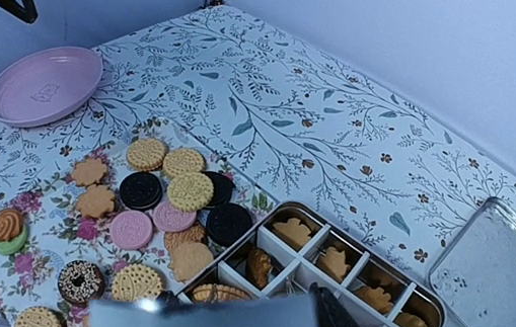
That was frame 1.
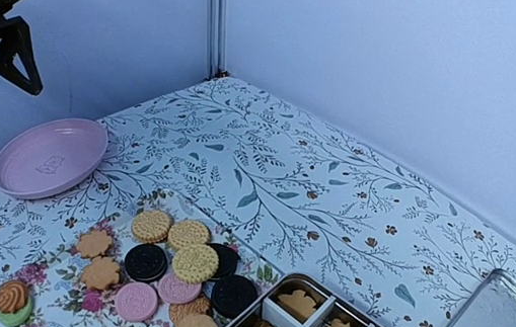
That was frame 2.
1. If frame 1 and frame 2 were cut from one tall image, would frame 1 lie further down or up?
down
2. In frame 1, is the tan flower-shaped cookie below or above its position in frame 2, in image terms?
above
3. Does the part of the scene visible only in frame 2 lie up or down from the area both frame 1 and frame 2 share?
up
